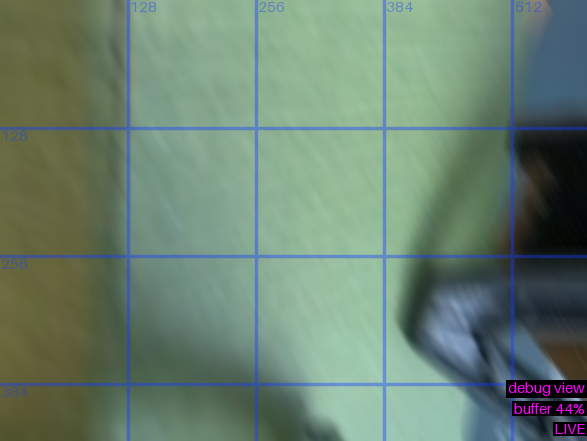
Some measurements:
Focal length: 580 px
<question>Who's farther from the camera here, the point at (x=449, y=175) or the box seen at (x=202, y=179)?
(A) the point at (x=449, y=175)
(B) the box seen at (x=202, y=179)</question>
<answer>(A)</answer>
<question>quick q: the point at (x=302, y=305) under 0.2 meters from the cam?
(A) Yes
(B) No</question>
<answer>(A)</answer>
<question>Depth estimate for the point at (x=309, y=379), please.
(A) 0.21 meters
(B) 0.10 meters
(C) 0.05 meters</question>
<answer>(B)</answer>
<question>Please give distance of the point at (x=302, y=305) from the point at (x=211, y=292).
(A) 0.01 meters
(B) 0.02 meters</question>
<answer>(B)</answer>
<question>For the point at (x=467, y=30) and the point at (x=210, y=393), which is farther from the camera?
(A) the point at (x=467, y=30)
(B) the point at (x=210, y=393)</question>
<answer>(A)</answer>
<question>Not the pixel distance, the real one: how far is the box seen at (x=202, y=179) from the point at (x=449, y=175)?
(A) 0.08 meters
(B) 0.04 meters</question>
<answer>(A)</answer>
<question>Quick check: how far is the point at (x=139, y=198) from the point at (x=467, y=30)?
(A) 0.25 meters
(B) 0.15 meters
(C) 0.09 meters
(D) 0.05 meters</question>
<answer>(C)</answer>
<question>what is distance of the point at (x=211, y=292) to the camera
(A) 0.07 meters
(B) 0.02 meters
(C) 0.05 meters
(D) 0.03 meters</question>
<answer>(A)</answer>
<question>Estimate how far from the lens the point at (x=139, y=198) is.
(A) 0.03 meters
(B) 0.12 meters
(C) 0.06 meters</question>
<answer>(C)</answer>
